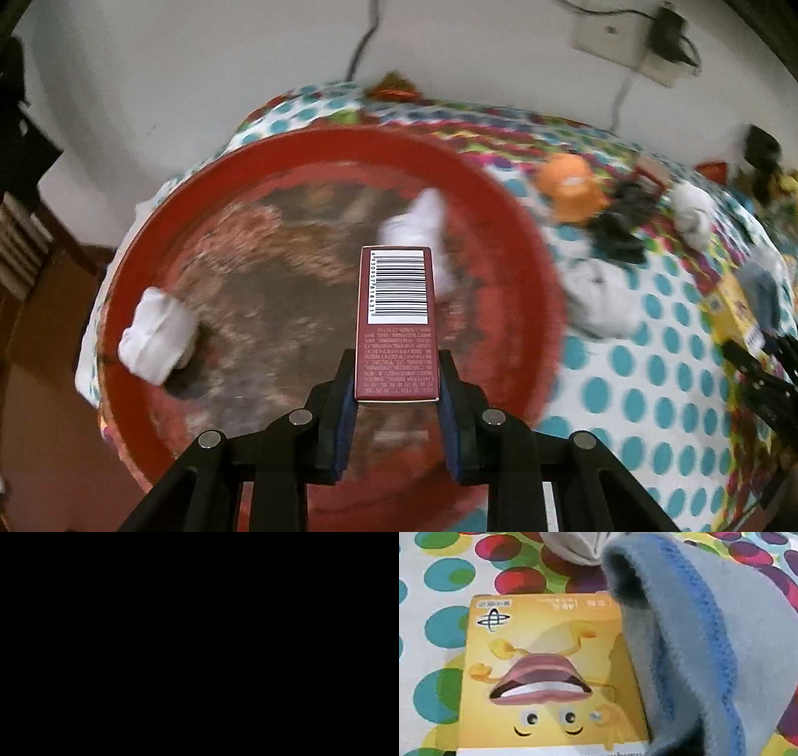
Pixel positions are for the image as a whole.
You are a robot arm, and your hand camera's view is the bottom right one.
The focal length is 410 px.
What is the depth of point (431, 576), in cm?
18.6
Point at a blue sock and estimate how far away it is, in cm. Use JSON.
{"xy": [714, 672], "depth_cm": 7.2}
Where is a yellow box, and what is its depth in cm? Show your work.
Location: (541, 726)
Edges: (457, 734), (647, 730)
Size in the image = sqrt((647 - 457)**2 + (734 - 730)**2) = 190 px
Actual size ~ 4.9 cm
Distance from the camera = focal length * actual size / size in the image = 410 * 4.9 / 190 = 10.6 cm
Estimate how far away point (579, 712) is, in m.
0.108
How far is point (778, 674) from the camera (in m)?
0.088
